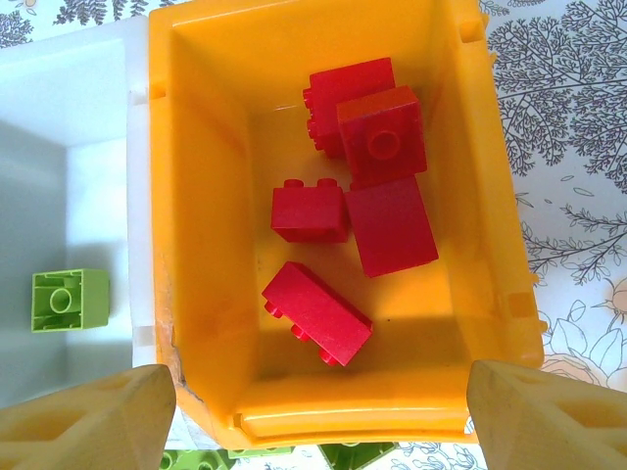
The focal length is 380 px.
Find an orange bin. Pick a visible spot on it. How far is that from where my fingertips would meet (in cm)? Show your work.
Where the fingertips would meet: pixel (321, 380), depth ≈ 9.3 cm
Orange bin: pixel (197, 196), depth ≈ 15.0 cm
Ahead = object depth - fingertip depth = 15.0 - 9.3 = 5.7 cm
Right of the fingertips ≈ -4.8 cm
Down from the fingertips ≈ -5.1 cm
Total distance = √(ahead² + right² + down²) = √(5.7² + (-4.8)² + (-5.1)²) = 9.0 cm
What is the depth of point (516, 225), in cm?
11.4
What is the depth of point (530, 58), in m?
0.195
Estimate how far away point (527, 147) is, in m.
0.190
